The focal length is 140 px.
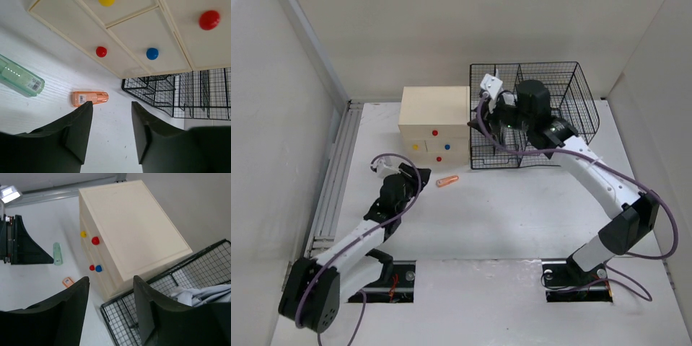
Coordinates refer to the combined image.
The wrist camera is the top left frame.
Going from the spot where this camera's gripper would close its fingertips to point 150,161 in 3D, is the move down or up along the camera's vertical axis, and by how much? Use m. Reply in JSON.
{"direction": "down", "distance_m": 0.019}

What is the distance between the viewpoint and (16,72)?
0.17 meters

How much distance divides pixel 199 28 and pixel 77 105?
205 millimetres

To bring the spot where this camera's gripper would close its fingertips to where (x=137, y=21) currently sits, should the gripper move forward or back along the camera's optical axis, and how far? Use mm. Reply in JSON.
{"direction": "forward", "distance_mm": 24}

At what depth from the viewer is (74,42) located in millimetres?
242

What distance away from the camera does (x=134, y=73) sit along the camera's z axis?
12.33 inches

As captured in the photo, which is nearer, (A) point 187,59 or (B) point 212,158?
(B) point 212,158

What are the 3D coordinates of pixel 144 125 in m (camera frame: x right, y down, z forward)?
(0.016, 0.021, 0.082)

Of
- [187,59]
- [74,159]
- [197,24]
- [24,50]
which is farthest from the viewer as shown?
[187,59]

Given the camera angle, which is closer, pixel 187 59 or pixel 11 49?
pixel 11 49

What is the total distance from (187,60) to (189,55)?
15 mm

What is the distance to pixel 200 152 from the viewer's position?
1.27 inches

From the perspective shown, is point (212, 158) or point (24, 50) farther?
point (24, 50)

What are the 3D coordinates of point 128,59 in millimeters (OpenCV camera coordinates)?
(22, -54, 262)

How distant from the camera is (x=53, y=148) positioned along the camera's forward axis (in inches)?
2.37

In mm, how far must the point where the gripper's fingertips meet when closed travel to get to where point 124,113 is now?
216

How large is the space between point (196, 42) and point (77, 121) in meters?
0.18

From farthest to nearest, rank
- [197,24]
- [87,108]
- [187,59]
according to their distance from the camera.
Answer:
[187,59] → [197,24] → [87,108]

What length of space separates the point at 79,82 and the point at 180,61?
18.0 centimetres

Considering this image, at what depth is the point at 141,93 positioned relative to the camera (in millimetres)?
420

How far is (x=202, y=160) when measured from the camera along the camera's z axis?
0.03 meters

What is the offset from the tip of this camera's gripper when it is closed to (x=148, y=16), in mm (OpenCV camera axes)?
(43, -101, 15)

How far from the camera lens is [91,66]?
0.917 ft

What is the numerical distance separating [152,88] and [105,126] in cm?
24.8

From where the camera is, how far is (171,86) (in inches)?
24.95

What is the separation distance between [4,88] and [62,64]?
0.285ft

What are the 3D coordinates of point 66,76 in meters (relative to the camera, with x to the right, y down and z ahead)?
(-0.084, -0.020, 0.235)
